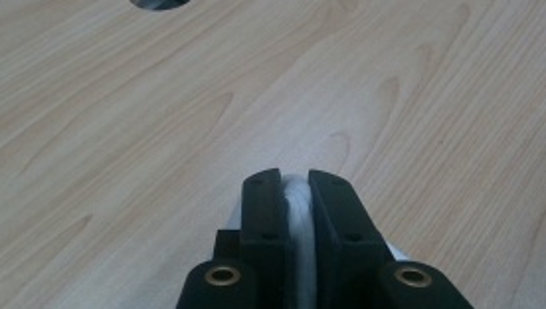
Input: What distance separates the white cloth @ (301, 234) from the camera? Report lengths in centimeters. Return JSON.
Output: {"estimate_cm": 9.3}
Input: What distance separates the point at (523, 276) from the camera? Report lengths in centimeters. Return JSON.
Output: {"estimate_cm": 18.1}
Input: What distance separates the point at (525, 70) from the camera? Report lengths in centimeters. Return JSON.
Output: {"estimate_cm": 24.9}
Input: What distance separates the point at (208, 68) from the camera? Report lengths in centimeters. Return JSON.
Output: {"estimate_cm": 25.0}
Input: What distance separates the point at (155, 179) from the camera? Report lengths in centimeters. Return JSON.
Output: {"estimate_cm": 20.7}
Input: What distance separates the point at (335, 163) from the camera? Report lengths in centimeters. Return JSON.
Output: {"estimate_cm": 21.3}
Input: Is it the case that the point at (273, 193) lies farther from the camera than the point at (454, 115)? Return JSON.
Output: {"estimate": false}
